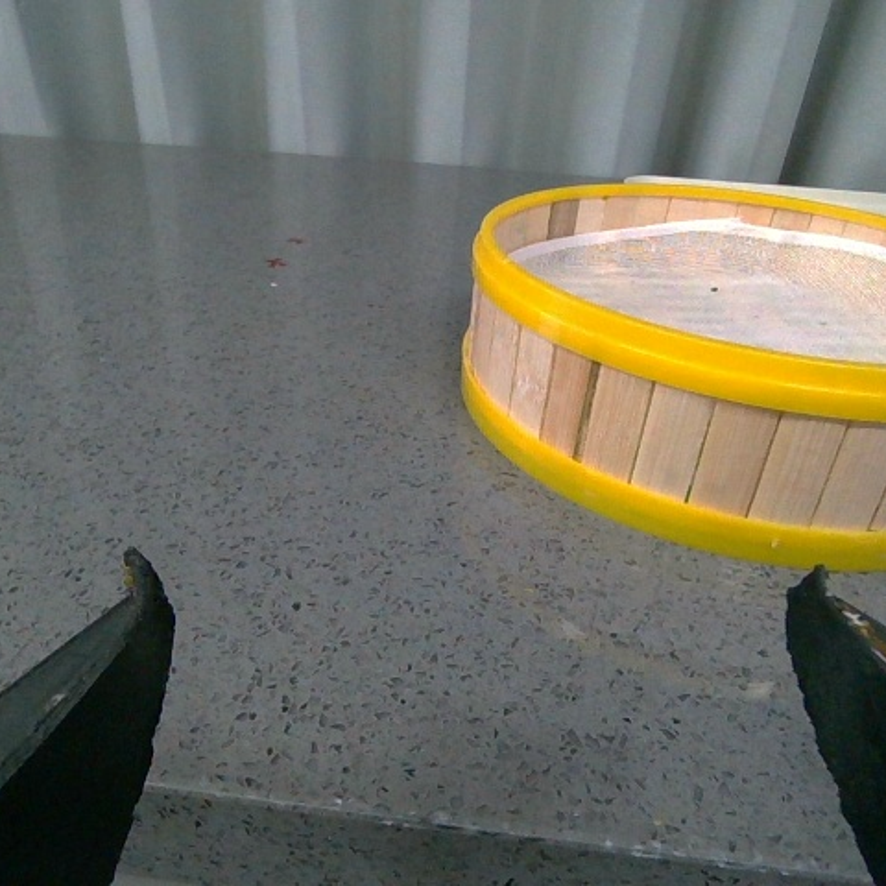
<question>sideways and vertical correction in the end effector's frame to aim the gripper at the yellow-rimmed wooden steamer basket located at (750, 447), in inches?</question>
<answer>right by 3.5 inches, down by 1.4 inches</answer>
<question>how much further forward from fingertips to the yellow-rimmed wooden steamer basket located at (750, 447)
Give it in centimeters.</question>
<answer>10.6 centimeters</answer>
